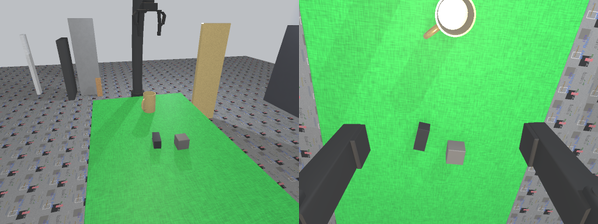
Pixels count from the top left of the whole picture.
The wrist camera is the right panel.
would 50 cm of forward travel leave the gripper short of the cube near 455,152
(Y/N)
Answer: N.
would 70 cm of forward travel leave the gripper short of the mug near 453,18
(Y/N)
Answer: N.
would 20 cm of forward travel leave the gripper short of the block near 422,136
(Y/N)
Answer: Y.
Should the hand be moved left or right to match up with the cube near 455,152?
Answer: Relative to the gripper, the cube near 455,152 is on the right.
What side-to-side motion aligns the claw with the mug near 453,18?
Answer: The lateral shift required before the jaws line up with the mug near 453,18 is 19 mm to the right.
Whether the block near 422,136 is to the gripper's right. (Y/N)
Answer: N.
